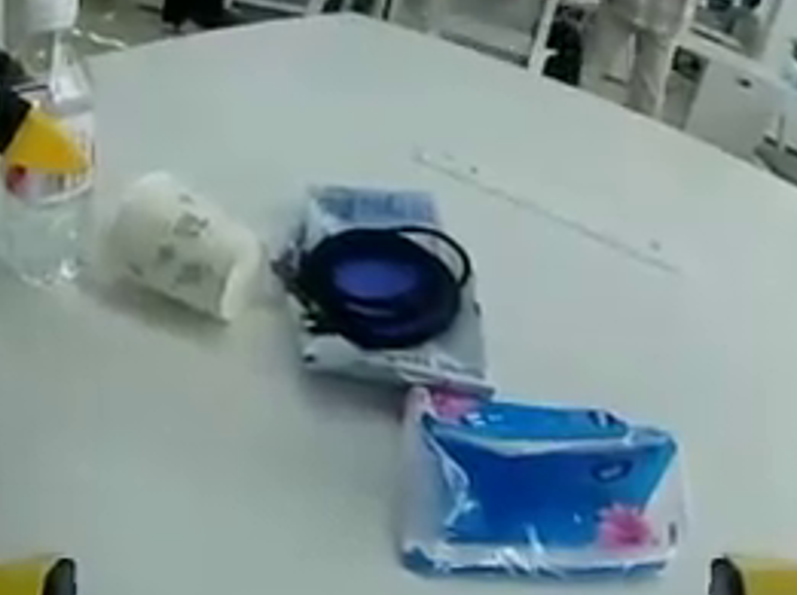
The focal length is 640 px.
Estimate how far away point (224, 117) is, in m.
0.63
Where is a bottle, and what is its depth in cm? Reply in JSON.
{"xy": [50, 209], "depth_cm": 32.7}
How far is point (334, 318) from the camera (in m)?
0.37
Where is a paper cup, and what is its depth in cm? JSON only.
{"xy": [172, 239], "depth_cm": 34.0}
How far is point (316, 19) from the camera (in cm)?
113.0
